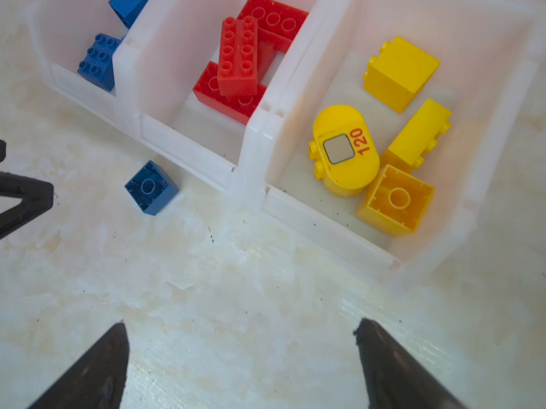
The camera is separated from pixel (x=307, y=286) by twenty-three centimetres.
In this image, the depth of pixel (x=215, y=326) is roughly twenty-three centimetres.
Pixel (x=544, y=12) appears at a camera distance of eighteen centimetres.
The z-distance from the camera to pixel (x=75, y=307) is twenty-four centimetres.
